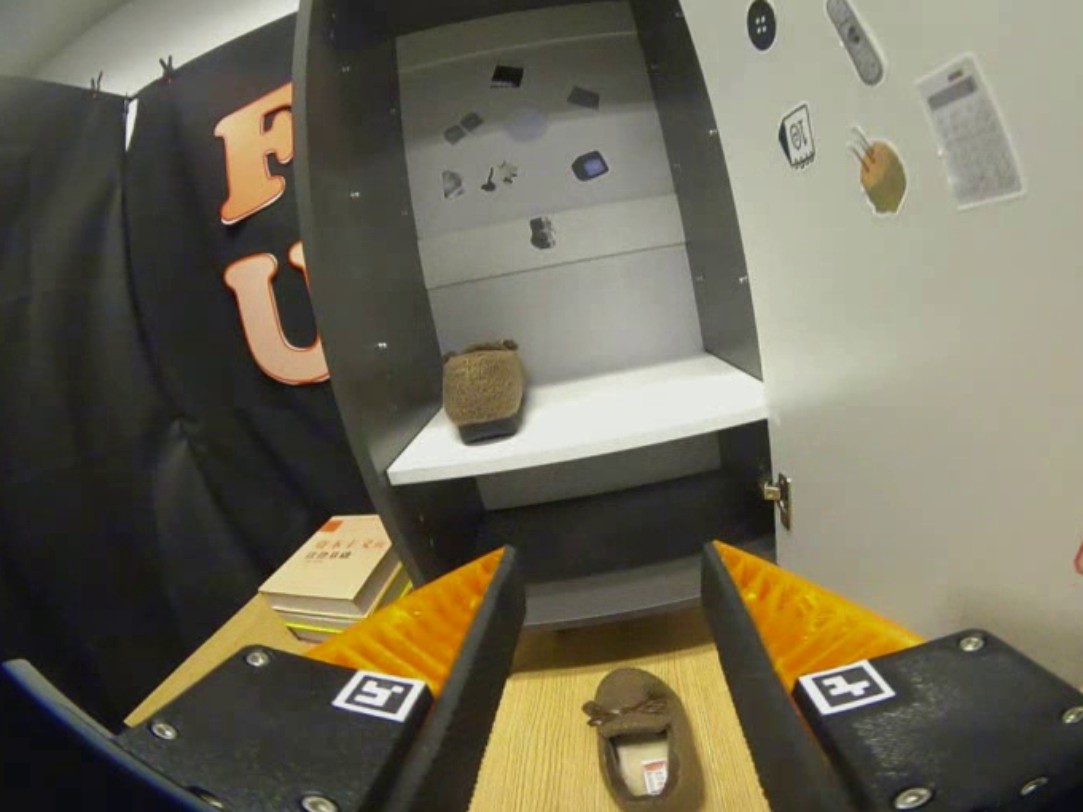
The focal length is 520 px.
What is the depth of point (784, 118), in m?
0.277
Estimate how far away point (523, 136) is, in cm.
62.9
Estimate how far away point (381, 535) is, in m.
0.608
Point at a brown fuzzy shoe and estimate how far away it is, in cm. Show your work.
Position in the image: (481, 370)
Edge pixels: (443, 398), (524, 384)
Apparent size = sqrt((524 - 443)^2 + (398 - 384)^2) = 82 px
Actual size ≈ 7.2 cm
Depth = focal length * actual size / apparent size = 520 * 7.2 / 82 = 45.7 cm
